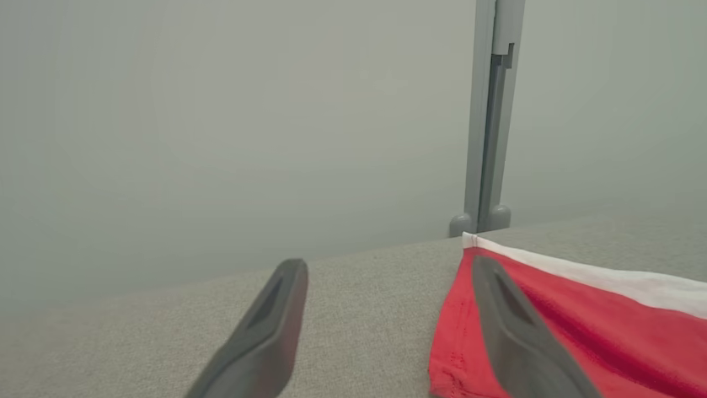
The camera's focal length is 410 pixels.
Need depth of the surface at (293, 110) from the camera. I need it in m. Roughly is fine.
0.57 meters, roughly.

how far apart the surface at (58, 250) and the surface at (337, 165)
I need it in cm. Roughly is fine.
39 centimeters or so.

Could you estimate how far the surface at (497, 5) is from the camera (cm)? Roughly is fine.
Estimated at 58 centimeters.

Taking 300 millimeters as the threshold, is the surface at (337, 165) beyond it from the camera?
Yes

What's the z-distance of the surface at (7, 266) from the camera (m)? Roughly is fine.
The depth is 0.58 meters.

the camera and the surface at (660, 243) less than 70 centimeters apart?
Yes

